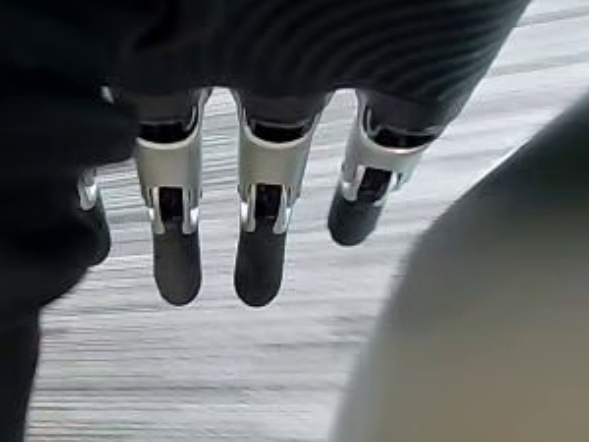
Range to the surface at (379, 95) in centimeters? Leave out the unit.
9.1
Can you estimate how far the surface at (379, 95) is from the surface at (65, 226) in centimeters? Leave out the unit.
5.2
Give the depth of the surface at (354, 350) relative to the camera. Report lengths in centimeters. Leave out the unit.
58.5
